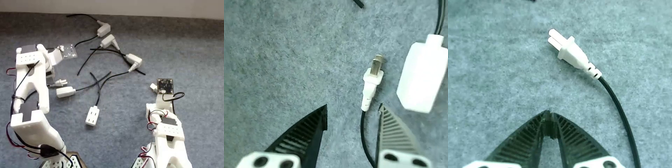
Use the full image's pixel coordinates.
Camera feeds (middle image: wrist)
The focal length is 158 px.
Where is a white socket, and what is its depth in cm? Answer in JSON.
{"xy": [423, 79], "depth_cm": 11.2}
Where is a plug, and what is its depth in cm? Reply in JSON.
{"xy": [371, 81], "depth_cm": 12.9}
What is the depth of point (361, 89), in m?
0.155
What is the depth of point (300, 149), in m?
0.082
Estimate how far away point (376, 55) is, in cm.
13.4
